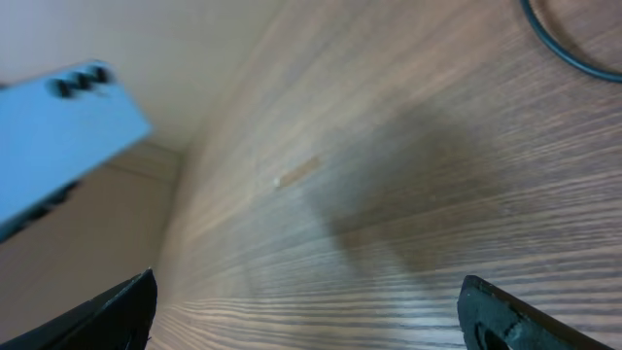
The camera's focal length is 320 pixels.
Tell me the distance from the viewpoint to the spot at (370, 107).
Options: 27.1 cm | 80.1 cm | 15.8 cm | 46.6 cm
27.1 cm
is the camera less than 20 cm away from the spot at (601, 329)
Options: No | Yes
Yes
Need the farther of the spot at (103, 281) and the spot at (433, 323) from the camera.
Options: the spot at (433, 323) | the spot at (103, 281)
the spot at (103, 281)
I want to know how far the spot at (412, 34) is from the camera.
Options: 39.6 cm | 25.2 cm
25.2 cm
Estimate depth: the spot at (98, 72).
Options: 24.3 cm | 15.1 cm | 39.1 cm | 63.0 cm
24.3 cm
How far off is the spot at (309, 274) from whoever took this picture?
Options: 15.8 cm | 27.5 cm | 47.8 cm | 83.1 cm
27.5 cm
